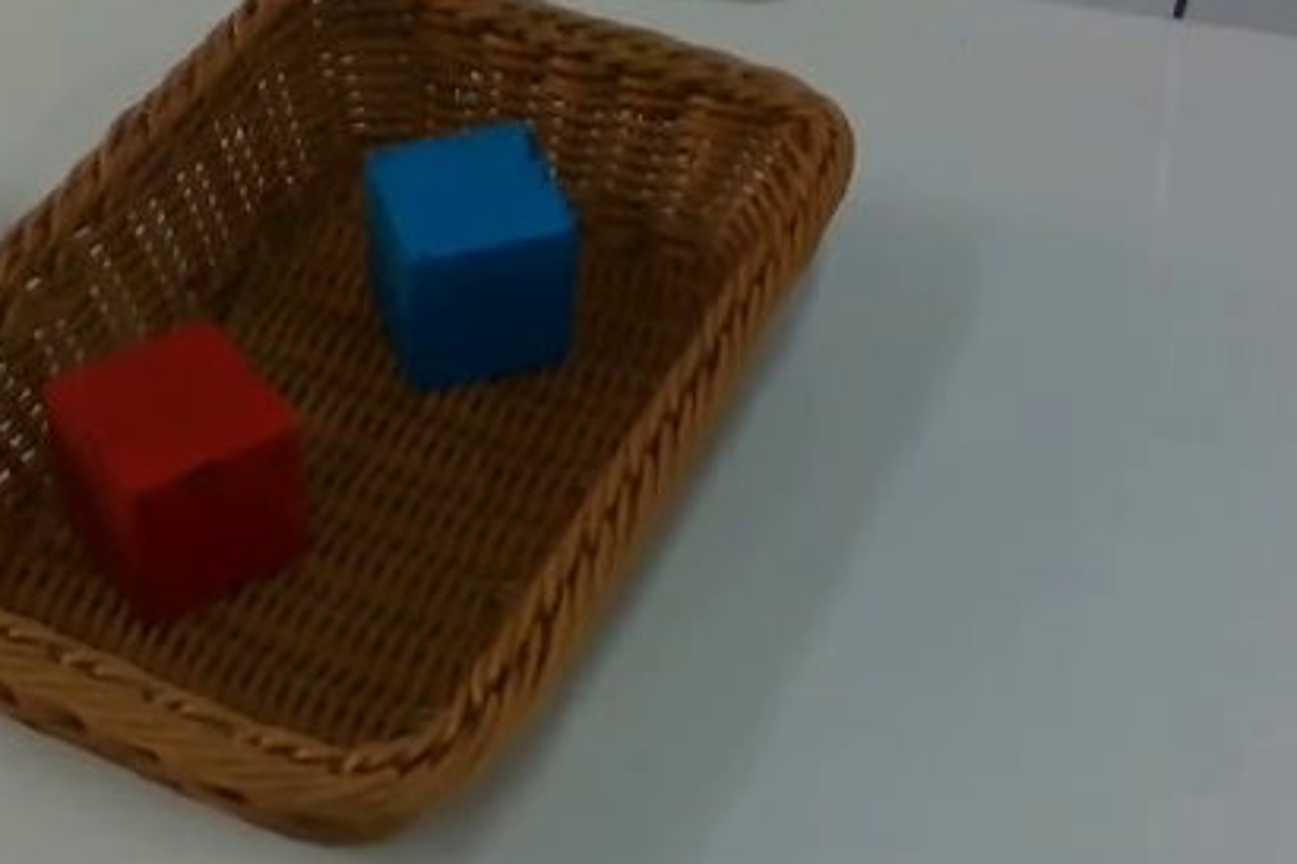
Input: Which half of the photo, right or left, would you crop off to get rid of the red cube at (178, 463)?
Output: left
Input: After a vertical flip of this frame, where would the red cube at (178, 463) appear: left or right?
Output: left
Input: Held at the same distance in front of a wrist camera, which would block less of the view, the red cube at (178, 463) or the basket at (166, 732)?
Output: the red cube
